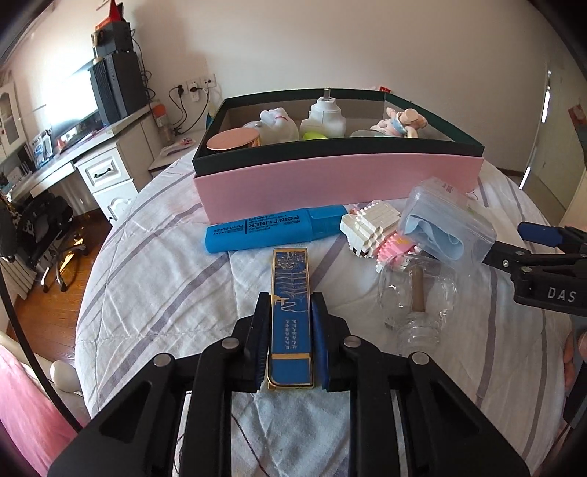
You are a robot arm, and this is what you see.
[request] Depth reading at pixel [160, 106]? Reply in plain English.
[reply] 95.6 centimetres, roughly.
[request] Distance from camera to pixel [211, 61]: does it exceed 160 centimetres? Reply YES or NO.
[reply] NO
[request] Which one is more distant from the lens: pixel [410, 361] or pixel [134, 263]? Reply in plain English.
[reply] That would be pixel [134, 263].
